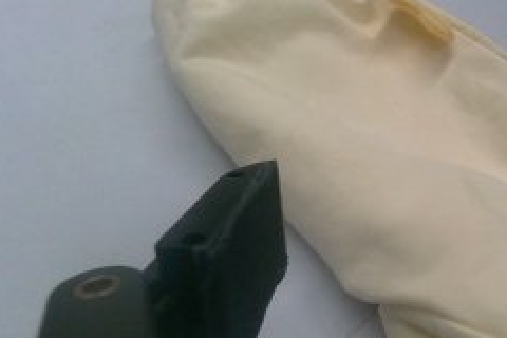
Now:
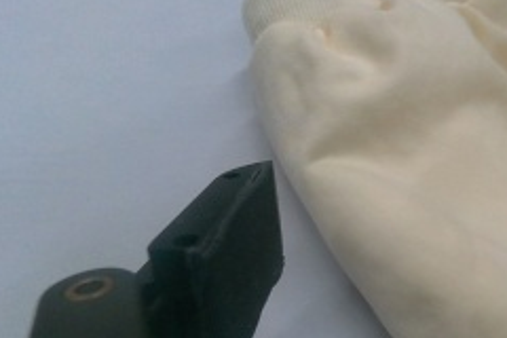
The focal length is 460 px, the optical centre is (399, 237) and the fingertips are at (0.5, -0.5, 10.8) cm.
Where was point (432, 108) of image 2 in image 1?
[274, 29]
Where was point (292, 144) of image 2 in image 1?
[172, 52]
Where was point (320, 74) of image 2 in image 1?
[188, 5]
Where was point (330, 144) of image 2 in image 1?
[197, 48]
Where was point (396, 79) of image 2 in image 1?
[240, 5]
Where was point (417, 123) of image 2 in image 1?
[263, 39]
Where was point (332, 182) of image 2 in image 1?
[201, 73]
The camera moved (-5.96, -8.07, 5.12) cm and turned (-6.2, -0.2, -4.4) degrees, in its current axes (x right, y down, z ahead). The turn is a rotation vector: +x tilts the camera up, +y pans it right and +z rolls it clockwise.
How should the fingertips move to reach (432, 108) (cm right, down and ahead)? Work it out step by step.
Match in image 1: (274, 29)
Lens distortion: small
With the camera's turn undone = (274, 29) rotated by (6.2, 0.2, 4.4) degrees = (288, -44)
Disparity in y = -44 − 108 = -152 px
Pixels from centre = -44 − 237 = -281 px
Depth = (focal length × move down − pixels from centre × move ahead) ÷ disparity = (460 × (-8.07) − (-281) × 5.12) ÷ (-152) = (-3712.2 − (-1438.72)) ÷ (-152) = -2273.48 ÷ (-152) = 15.0 cm
Right of the camera = (x − centre x) × depth ÷ focal length = (432 − 399) × 15.0 ÷ 460 = 1.1 cm
Down from the camera = (y − centre y) × depth ÷ focal length = (108 − 237) × 15.0 ÷ 460 = -4.2 cm
From the fingertips = (right, down, depth) − fingertips = (1.1, -4.2, 15.0) − (0.5, -0.5, 10.8) = (0.6, -3.7, 4.2) cm
Between the fingers? no
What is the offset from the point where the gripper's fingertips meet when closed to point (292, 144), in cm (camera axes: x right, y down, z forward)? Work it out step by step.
Match in image 1: (172, 52)
Lens distortion: small
With the camera's turn undone = (172, 52) rotated by (6.2, 0.2, 4.4) degrees = (179, -26)
Disparity in y = -26 − 144 = -170 px
Pixels from centre = -26 − 237 = -263 px
Depth = (focal length × move down − pixels from centre × move ahead) ÷ disparity = (460 × (-8.07) − (-263) × 5.12) ÷ (-170) = (-3712.2 − (-1346.56)) ÷ (-170) = -2365.64 ÷ (-170) = 13.9 cm
Right of the camera = (x − centre x) × depth ÷ focal length = (292 − 399) × 13.9 ÷ 460 = -3.2 cm
Down from the camera = (y − centre y) × depth ÷ focal length = (144 − 237) × 13.9 ÷ 460 = -2.8 cm
From the fingertips = (right, down, depth) − fingertips = (-3.2, -2.8, 13.9) − (0.5, -0.5, 10.8) = (-3.7, -2.3, 3.1) cm
Between the fingers? no
